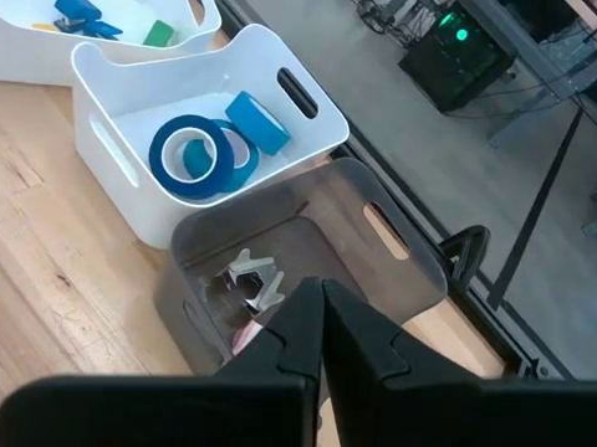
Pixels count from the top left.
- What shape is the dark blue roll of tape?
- It is round, like a ring with a hole in the middle.
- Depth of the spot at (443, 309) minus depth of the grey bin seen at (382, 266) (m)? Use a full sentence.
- The camera's distance to the spot at (443, 309) is greater than its distance to the grey bin seen at (382, 266) by 0.07 m.
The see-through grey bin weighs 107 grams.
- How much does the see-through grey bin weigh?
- 107 grams
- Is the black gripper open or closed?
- Closed
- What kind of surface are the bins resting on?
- The bins are on a light wooden tabletop.
